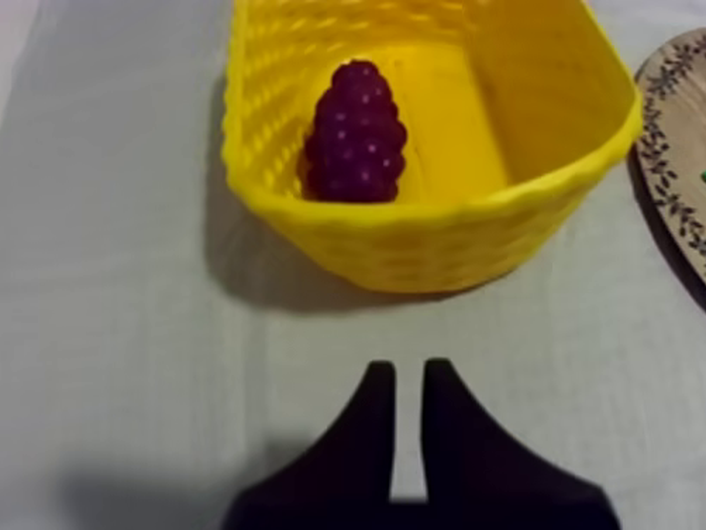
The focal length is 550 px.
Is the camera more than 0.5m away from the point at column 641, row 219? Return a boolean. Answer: false
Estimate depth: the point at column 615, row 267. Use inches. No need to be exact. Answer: Around 12in.
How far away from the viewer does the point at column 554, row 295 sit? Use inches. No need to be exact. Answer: It's about 12in away.
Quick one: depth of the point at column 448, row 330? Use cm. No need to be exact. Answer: Looks like 30cm.
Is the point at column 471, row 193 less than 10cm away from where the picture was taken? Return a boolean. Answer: false
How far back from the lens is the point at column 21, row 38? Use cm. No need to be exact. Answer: Maybe 46cm.
